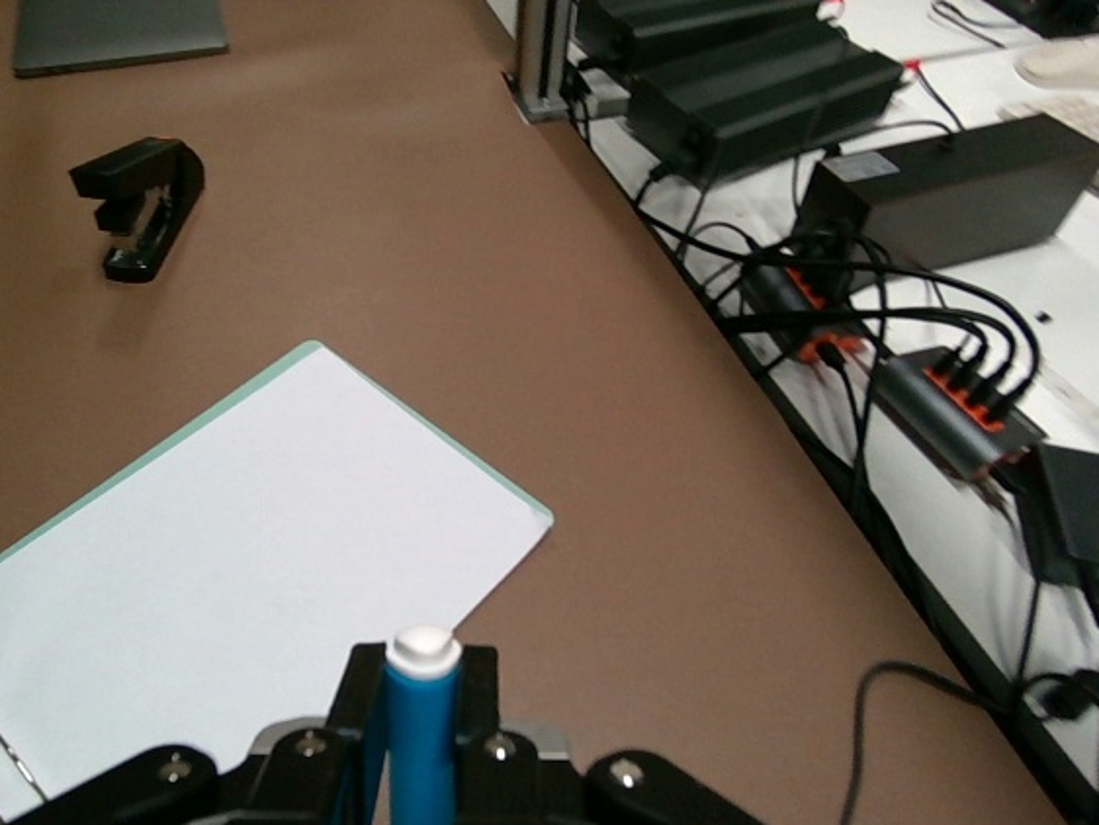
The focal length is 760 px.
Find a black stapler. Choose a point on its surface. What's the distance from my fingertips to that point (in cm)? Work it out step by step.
Where the fingertips would meet: at (428, 695), depth ≈ 16.4 cm
Black stapler: at (149, 182), depth ≈ 56.1 cm
Ahead = object depth - fingertip depth = 56.1 - 16.4 = 39.7 cm
Right of the fingertips ≈ -23.4 cm
Down from the fingertips ≈ -23.7 cm
Distance = sqrt(ahead^2 + right^2 + down^2) = sqrt(39.7^2 + (-23.4)^2 + (-23.7)^2) = 51.8 cm
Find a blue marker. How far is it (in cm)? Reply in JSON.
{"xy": [423, 655], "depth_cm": 14.3}
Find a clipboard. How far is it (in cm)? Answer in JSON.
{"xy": [188, 607], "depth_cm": 41.0}
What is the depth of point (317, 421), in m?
0.49
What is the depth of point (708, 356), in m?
0.54
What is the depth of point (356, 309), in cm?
56.0
